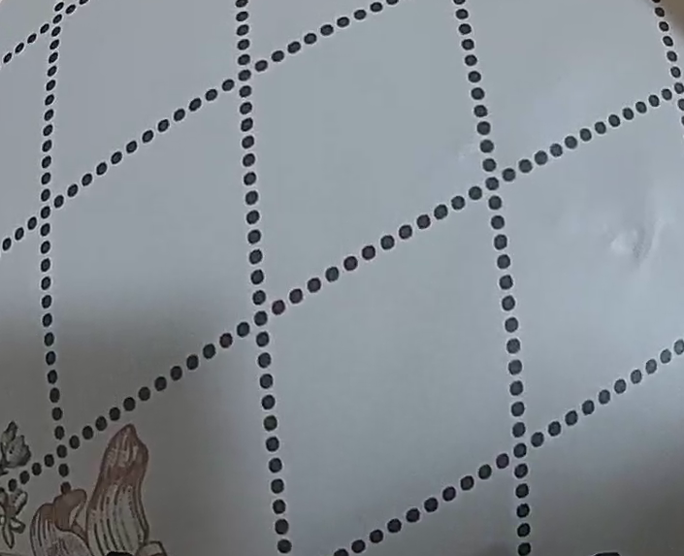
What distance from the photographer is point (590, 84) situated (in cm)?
16.3

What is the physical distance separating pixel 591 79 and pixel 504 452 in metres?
0.114

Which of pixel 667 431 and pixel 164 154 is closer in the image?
pixel 667 431

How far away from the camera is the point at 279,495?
0.156 meters

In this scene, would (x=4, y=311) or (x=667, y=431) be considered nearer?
(x=667, y=431)

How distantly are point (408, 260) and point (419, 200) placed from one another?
0.017m

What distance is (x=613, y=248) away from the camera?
0.509 ft

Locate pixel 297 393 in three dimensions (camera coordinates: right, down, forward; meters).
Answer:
(-0.012, 0.031, 0.160)

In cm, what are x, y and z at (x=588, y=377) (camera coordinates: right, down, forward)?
(6.8, 2.6, 15.2)

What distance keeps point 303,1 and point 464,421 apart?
5.42 inches

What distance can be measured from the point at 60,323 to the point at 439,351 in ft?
0.377

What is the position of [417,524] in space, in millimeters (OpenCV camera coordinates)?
(21, 67, 151)

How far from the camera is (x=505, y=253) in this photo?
15.9cm

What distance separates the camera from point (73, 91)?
18.1cm

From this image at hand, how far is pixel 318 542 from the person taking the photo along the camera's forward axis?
15.3cm

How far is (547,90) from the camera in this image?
0.537 feet

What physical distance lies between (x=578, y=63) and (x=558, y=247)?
0.060 metres

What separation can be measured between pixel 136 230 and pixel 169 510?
0.084 m

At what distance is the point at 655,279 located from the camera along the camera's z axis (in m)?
0.152

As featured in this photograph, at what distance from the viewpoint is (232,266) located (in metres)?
0.167
